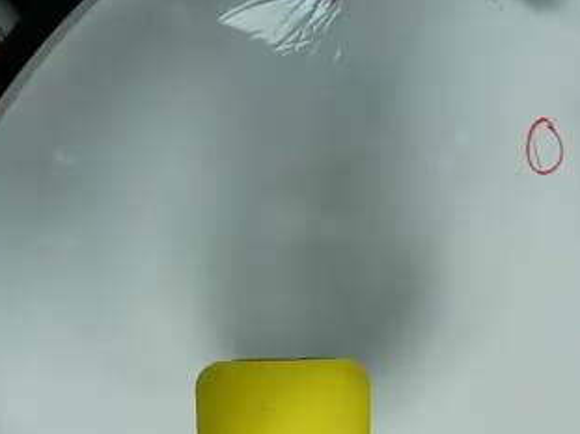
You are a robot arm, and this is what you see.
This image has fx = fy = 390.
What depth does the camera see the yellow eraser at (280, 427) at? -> 0.086 m
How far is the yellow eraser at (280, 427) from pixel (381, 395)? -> 0.096 m
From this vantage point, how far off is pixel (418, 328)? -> 0.172 m
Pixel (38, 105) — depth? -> 0.214 m
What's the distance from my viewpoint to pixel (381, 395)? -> 0.165 m
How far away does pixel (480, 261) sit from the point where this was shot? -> 0.179 m
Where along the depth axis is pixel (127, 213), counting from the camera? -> 0.191 m
